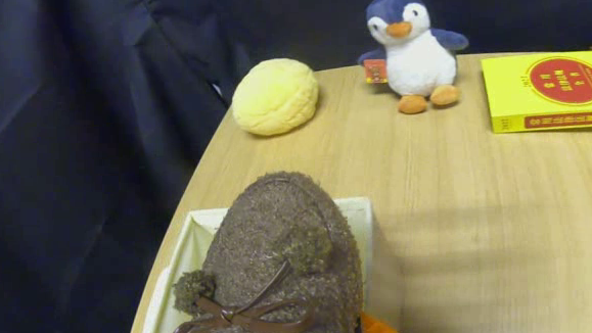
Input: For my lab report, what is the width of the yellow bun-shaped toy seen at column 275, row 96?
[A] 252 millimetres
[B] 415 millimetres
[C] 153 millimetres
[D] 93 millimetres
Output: C
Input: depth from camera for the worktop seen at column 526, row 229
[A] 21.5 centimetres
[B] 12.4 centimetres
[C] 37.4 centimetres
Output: C
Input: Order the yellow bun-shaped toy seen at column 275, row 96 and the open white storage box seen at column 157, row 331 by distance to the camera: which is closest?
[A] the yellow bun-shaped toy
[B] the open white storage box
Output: B
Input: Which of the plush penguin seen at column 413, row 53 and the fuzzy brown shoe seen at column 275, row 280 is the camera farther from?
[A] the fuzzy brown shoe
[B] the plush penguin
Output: B
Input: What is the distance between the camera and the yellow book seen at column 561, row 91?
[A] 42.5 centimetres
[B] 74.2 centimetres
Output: A
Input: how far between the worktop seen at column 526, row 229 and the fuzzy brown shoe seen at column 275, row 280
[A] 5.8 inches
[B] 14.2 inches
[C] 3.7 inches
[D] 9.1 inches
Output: B
